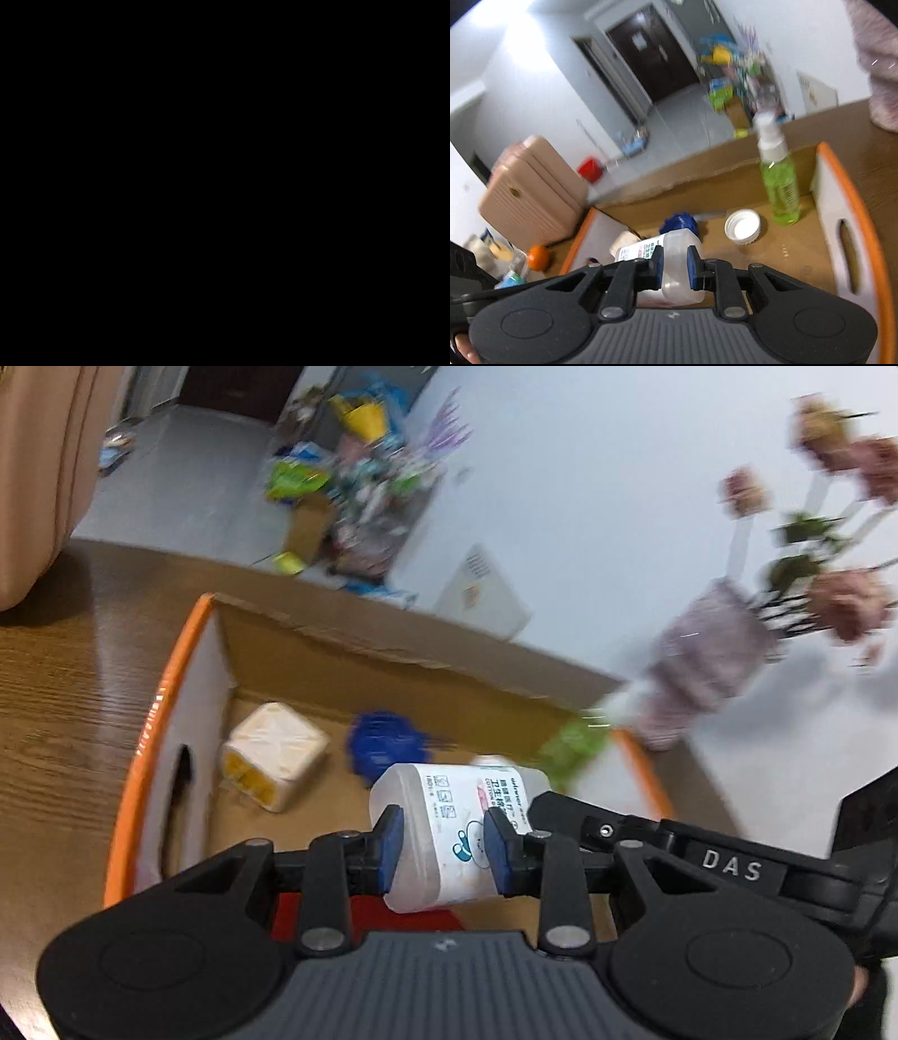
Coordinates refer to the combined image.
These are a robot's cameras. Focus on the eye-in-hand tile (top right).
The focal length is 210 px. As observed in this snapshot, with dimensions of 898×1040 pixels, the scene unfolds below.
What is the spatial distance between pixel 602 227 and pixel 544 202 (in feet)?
0.57

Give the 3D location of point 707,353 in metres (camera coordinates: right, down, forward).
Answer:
(0.008, 0.039, 0.043)

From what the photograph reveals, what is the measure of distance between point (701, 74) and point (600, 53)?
195.9cm

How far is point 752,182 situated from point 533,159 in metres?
0.42

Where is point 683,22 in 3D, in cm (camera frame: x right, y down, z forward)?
(9.9, -218.9, 187.2)

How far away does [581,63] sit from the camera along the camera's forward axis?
7.697 feet

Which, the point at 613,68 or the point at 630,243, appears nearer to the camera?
the point at 630,243

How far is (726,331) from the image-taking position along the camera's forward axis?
0.05m

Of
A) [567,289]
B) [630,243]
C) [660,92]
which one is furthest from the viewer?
[660,92]

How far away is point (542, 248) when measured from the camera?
1.376 feet

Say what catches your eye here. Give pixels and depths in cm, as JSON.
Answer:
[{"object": "white screw lid", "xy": [742, 227], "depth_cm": 22.9}, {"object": "upright green spray bottle", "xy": [780, 185], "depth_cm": 17.8}, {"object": "orange fruit", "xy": [538, 257], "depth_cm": 39.9}, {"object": "box", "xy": [829, 195], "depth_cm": 17.2}, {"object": "jar", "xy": [677, 266], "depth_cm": 14.3}, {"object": "pink suitcase", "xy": [531, 193], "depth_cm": 35.1}]

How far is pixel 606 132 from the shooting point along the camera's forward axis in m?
2.52

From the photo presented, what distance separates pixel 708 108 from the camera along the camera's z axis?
104.95 inches

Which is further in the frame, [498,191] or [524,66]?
[524,66]

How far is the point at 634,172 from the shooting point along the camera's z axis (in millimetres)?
2401

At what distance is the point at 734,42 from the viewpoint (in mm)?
1925

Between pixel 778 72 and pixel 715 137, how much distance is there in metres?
0.93

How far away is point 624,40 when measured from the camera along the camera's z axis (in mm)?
3290
